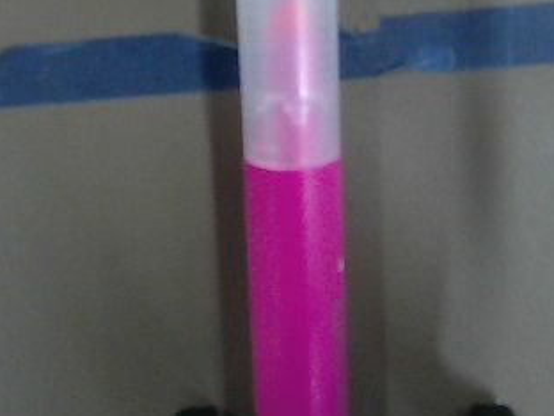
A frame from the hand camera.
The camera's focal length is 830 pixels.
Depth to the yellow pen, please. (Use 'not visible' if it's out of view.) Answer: not visible
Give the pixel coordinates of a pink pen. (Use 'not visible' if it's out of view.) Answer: (297, 299)
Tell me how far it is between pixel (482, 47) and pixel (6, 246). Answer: About 9 centimeters
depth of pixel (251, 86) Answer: About 13 centimeters
